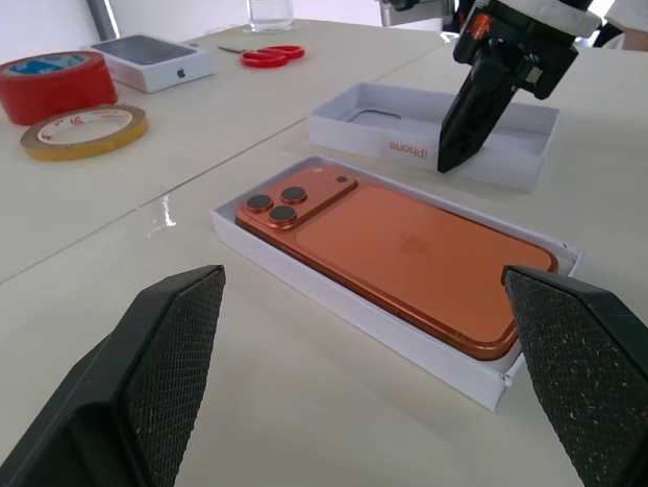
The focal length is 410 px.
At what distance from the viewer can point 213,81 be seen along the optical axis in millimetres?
502

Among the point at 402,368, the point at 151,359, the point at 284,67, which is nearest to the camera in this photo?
the point at 151,359

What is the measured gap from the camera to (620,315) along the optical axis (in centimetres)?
6.9

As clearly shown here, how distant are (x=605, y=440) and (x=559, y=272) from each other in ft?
0.459

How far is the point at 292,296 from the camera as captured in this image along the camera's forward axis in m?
0.208

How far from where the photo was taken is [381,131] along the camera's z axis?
0.307 meters

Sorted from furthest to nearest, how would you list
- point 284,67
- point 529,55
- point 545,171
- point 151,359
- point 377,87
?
point 284,67 → point 377,87 → point 545,171 → point 529,55 → point 151,359

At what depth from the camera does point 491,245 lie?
20.0cm

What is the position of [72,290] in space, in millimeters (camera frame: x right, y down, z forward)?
(-136, 25, 221)

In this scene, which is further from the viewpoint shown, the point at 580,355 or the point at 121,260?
the point at 121,260

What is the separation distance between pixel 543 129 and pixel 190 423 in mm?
330

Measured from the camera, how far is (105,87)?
0.443 meters

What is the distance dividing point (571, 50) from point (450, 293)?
152 millimetres

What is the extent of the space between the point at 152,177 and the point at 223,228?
11.7 centimetres

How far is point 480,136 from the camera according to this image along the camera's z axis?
0.839 feet

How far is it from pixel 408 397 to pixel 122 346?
12.2 centimetres

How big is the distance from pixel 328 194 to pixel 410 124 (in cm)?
16.1

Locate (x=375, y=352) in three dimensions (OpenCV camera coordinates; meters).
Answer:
(0.022, 0.047, 0.177)

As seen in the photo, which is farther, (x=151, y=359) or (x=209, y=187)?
(x=209, y=187)

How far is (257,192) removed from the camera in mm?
257

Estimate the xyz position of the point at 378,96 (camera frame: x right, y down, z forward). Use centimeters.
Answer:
(5.1, -13.9, 38.7)

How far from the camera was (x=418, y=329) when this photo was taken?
170 mm
